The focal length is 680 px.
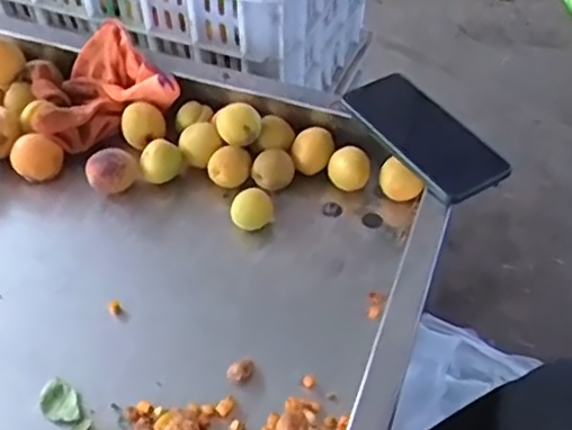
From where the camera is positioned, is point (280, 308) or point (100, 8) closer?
point (280, 308)

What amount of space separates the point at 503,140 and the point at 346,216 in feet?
1.898

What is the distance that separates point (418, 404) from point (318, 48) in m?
0.450

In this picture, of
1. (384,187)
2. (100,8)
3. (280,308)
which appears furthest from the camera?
(100,8)

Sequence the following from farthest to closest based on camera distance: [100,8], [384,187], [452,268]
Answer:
[452,268] > [100,8] > [384,187]

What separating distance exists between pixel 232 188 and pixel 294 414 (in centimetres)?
24.0

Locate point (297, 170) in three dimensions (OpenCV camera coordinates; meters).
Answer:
(0.012, -0.044, 0.665)

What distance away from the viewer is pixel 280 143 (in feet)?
2.240

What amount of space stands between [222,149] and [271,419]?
26.7 centimetres

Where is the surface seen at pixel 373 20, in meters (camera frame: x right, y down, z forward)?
(0.172, -0.382, 1.334)

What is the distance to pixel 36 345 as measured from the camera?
0.550 meters

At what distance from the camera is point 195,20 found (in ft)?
2.488

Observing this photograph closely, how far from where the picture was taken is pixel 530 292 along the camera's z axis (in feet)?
3.260

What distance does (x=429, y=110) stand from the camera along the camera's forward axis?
0.633 metres

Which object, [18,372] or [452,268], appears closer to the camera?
[18,372]

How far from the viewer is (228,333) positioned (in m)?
0.557

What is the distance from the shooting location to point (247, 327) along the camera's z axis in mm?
560

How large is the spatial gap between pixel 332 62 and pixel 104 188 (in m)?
0.403

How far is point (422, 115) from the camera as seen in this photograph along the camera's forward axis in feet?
2.085

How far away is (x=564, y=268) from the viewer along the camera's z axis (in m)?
1.008

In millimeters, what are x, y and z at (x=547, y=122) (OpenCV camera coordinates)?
(434, -154, 1109)

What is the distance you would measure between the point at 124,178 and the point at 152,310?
146 mm

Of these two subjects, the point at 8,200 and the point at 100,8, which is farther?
the point at 100,8
